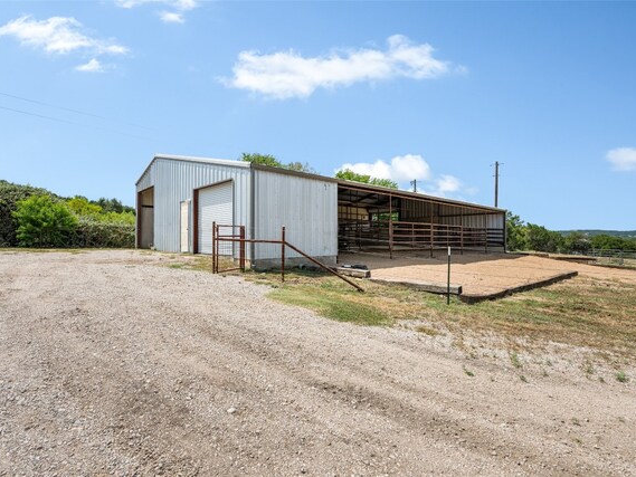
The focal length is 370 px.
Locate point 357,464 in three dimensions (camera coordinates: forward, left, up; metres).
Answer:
(2.43, -0.25, -1.48)

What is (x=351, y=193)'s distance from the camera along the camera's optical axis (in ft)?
74.1

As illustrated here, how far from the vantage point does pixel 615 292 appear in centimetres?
1063

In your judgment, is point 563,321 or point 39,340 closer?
point 39,340

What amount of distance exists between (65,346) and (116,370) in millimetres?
1020

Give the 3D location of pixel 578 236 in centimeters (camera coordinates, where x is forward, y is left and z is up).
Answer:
(6180, -4215, 36)

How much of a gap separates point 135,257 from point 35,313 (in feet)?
29.7

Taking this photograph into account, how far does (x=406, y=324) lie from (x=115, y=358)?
13.8ft

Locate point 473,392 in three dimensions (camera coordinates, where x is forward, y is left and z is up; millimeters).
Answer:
(3593, -1479, -1474)

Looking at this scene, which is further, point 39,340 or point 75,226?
point 75,226

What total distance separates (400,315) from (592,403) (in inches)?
129

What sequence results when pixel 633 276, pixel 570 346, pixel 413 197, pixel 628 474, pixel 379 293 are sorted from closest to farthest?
pixel 628 474 < pixel 570 346 < pixel 379 293 < pixel 633 276 < pixel 413 197

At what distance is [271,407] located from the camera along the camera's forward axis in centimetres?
308

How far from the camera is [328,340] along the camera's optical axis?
482cm

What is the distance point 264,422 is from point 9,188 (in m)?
24.4

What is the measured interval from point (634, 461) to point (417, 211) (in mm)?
27428

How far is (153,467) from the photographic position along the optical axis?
7.49ft

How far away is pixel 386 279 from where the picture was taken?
1015cm

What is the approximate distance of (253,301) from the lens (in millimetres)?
6843

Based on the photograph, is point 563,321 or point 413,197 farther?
point 413,197

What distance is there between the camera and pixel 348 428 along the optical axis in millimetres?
2839

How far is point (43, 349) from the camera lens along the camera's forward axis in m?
3.98

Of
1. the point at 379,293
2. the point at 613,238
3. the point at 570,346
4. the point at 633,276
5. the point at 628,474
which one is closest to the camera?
the point at 628,474
